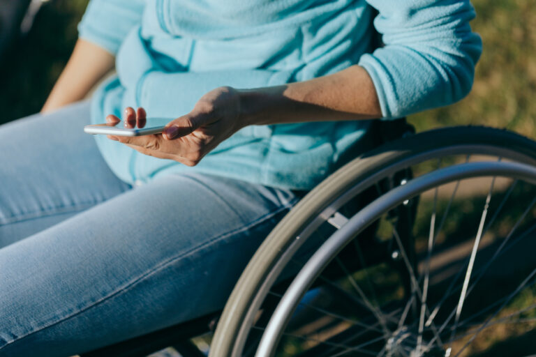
the white smartphone depth (from camera) (cm): 110.4
